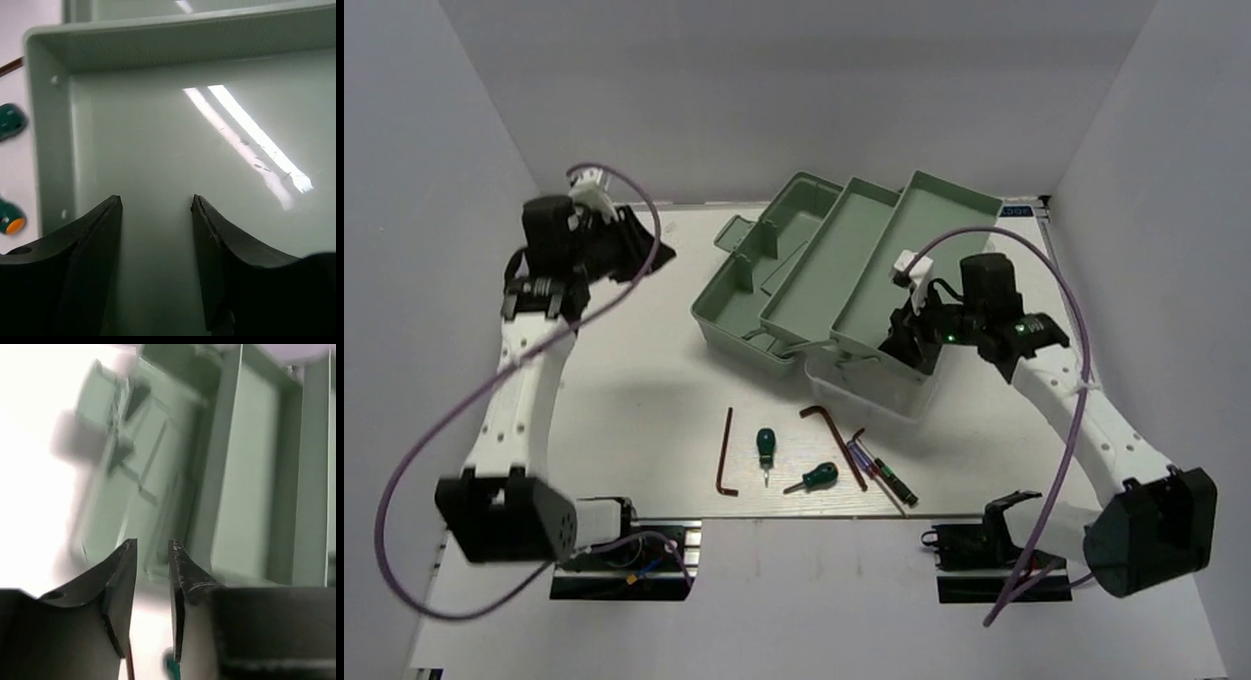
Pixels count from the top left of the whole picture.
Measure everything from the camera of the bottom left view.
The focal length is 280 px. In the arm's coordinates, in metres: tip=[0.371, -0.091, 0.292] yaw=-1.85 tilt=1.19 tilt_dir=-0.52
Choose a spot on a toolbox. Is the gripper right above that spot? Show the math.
Toolbox: at (251, 477)
Spot straight below the gripper: (58, 567)
Offset right in the image ≈ 0.241 m
Offset up in the image ≈ 0.132 m
Image right, in the arm's axes = (cos(yaw), sin(yaw)) = (cos(-1.85), sin(-1.85)) = (-0.276, -0.961)
Image up, in the arm's axes = (-sin(yaw), cos(yaw)) = (0.961, -0.276)
Move = offset right · image right + offset up · image up = 0.241 · (-0.276, -0.961) + 0.132 · (0.961, -0.276) = (0.060, -0.268) m
New position = tip + move = (0.371, -0.091) + (0.060, -0.268) = (0.431, -0.359) m
Length of the move = √(0.060² + (-0.268)²) = 0.275 m
Lined up (within 0.02 m)? 0.275 ≥ 0.02, so no
